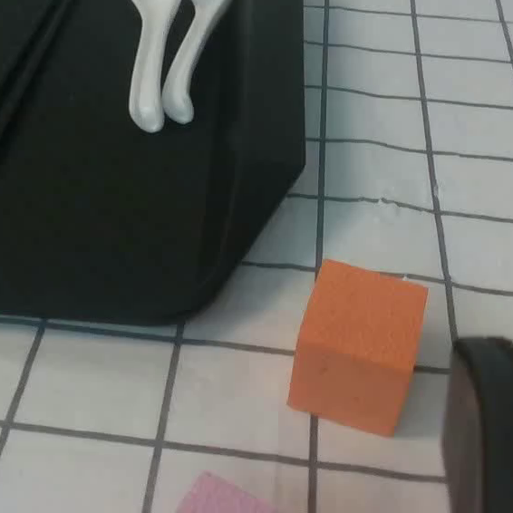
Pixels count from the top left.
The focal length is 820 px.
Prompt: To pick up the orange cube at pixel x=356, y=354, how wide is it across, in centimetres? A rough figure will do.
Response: 3 centimetres

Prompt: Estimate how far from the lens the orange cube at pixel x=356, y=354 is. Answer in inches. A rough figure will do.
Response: 9 inches

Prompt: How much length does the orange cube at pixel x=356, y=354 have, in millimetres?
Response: 48 millimetres

